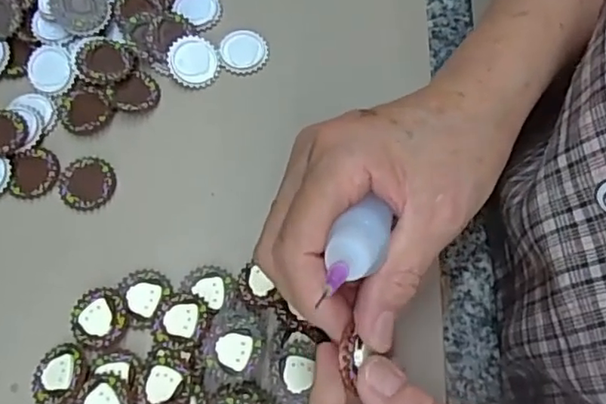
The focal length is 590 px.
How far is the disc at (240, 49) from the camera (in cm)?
33.8
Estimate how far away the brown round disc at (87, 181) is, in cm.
30.9
